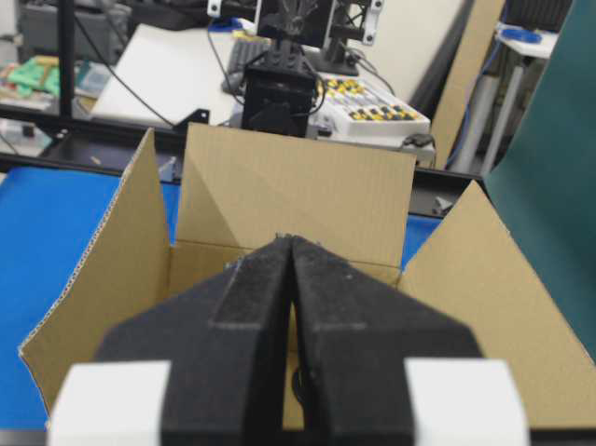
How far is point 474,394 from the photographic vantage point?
0.257ft

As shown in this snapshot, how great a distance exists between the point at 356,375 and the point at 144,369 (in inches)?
1.15

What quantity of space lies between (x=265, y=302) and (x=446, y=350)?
3.7 cm

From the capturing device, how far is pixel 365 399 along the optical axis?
0.079 metres

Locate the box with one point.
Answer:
[298, 195]

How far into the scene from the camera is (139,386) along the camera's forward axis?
80mm

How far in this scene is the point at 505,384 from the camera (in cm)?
8.0

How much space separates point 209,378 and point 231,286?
36 millimetres

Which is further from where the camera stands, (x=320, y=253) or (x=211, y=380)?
(x=320, y=253)

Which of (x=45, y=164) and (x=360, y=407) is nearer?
(x=360, y=407)

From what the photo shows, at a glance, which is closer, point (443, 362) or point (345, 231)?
point (443, 362)

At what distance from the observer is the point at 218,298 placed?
0.364 feet

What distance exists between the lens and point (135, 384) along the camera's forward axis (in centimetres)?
8.0

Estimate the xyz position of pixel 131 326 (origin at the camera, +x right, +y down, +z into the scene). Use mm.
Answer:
(-27, 17, 97)

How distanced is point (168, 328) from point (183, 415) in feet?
0.072

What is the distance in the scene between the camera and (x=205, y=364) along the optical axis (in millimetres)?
85

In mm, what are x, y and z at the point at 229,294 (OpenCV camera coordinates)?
(-13, 13, 113)

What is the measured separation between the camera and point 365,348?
3.53 inches
